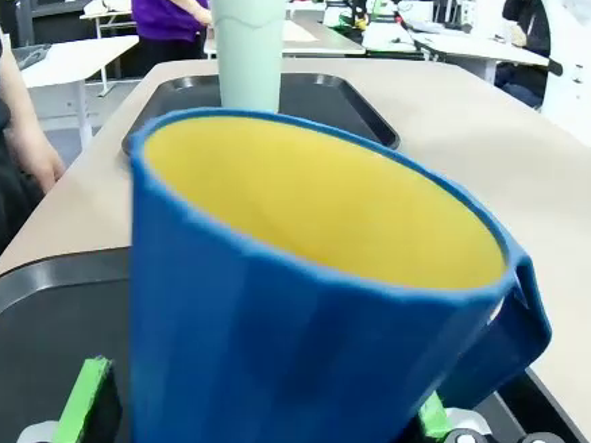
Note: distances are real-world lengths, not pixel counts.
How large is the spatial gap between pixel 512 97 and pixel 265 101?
42.3cm

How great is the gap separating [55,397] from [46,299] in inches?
2.92

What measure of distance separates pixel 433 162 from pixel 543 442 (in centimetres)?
37.0

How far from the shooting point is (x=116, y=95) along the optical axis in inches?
173.10

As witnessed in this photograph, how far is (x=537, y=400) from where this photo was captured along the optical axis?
17.9 cm

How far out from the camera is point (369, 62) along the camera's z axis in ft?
2.901

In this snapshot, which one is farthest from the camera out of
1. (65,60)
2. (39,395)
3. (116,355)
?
(65,60)

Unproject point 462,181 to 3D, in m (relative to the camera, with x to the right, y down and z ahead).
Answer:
(0.143, -0.034, 0.403)

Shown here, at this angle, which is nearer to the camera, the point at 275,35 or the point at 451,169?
the point at 451,169

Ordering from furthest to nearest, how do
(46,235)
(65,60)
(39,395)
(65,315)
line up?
(65,60) → (46,235) → (65,315) → (39,395)

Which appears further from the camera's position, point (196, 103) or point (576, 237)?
point (196, 103)

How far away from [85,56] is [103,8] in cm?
297.2

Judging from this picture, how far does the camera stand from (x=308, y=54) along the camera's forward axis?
5.492 feet

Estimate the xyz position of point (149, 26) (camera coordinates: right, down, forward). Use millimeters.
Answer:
(-518, -711, 1618)

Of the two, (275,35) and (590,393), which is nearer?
(590,393)

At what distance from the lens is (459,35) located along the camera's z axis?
7.191 ft

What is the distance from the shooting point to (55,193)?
14.06 inches

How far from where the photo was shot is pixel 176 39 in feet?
5.449

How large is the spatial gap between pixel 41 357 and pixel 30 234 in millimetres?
134

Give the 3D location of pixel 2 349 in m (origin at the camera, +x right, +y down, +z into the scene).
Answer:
(-0.141, 0.062, 0.200)

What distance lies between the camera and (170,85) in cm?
64.6

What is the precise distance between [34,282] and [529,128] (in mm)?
575

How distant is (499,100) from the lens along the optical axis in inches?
27.13
